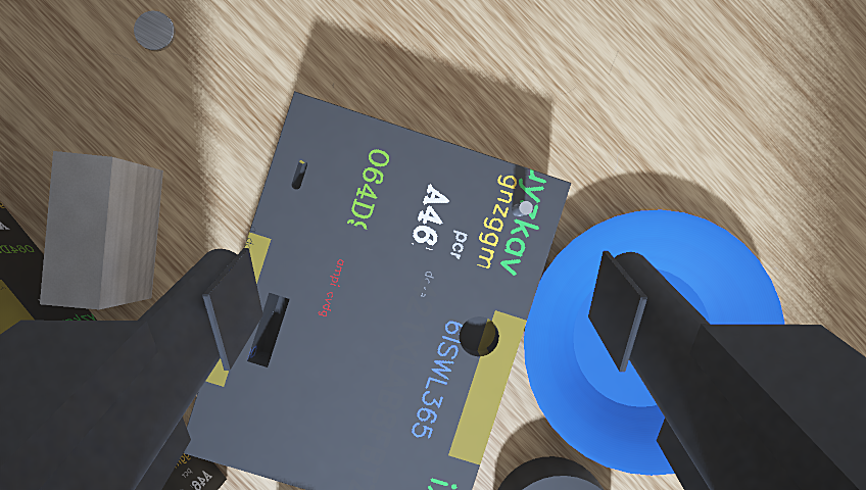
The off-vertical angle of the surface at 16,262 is 0°.
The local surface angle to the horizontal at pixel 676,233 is 22°.
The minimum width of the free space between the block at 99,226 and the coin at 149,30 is 6 cm.
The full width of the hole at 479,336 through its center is 2 cm.
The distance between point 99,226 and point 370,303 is 13 cm.
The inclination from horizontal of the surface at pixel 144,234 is 90°.
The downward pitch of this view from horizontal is 88°.
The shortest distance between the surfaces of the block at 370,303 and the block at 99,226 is 5 cm.
